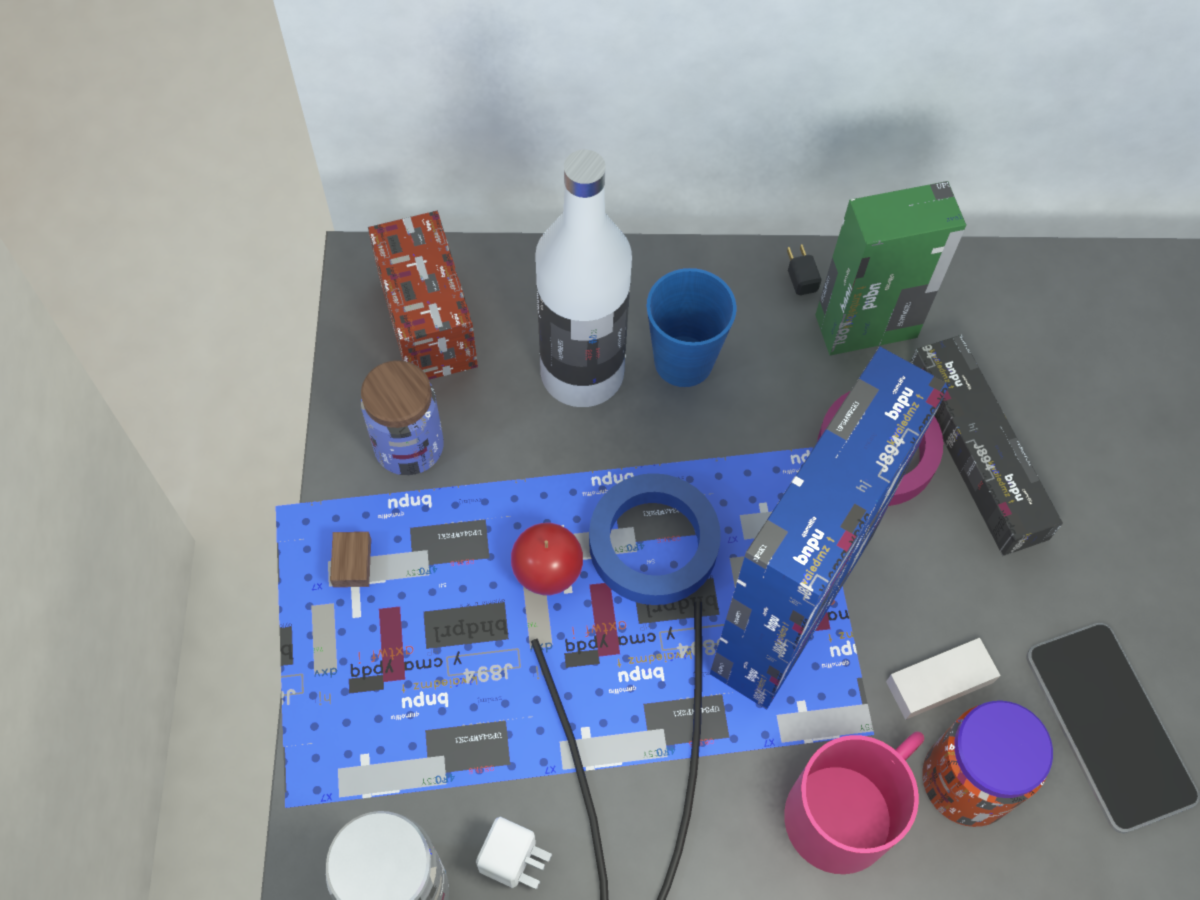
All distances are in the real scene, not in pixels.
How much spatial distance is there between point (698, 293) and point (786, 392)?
12.3 cm

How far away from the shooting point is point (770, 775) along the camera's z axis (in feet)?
3.703

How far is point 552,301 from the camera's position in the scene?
112.3 centimetres

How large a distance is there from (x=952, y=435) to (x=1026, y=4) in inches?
14.26

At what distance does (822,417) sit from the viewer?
1268 millimetres

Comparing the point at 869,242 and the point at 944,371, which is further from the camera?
the point at 944,371

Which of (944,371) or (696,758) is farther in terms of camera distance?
(944,371)

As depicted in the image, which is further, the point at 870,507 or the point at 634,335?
the point at 634,335

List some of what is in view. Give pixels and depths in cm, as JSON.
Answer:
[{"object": "block", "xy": [350, 559], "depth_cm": 118.1}, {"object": "phone", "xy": [1112, 728], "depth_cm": 114.1}]

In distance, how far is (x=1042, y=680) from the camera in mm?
1158

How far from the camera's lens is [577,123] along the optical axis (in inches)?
51.08

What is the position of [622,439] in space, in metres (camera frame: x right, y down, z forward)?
(0.020, -0.009, 1.255)

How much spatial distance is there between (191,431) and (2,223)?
1.695 ft

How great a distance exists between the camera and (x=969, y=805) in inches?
41.67

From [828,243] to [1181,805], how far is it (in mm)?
582

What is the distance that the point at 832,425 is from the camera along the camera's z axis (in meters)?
0.956

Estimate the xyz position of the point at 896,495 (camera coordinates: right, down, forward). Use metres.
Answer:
(0.253, 0.039, 1.212)

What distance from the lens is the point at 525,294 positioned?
4.324 feet
